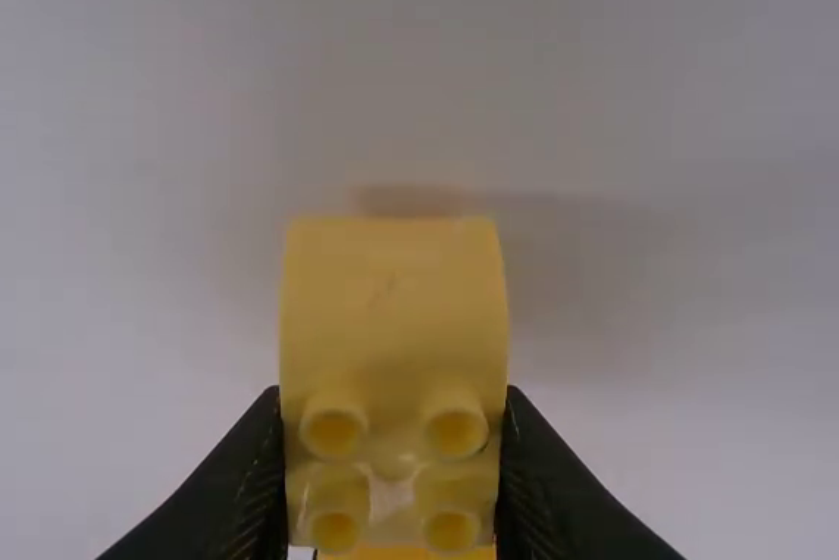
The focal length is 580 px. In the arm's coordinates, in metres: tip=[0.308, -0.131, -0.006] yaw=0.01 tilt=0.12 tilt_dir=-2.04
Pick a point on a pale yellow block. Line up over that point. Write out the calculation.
Pale yellow block: at (393, 303)
Spot straight below the gripper: (384, 421)
Gap right in the image ≈ 0.001 m
Gap up in the image ≈ 0.026 m
Image right, in the arm's axes = (cos(yaw), sin(yaw)) = (cos(0.01), sin(0.01)) = (1.000, 0.010)
Image up, in the arm's axes = (-sin(yaw), cos(yaw)) = (-0.010, 1.000)
Move = gap right · image right + gap up · image up = 0.001 · (1.000, 0.010) + 0.026 · (-0.010, 1.000) = (0.001, 0.026) m
New position = tip + move = (0.308, -0.131) + (0.001, 0.026) = (0.309, -0.105) m
Length of the move = √(0.001² + 0.026²) = 0.026 m
Lined up before moving (within 0.02 m)? 0.026 ≥ 0.02, so no
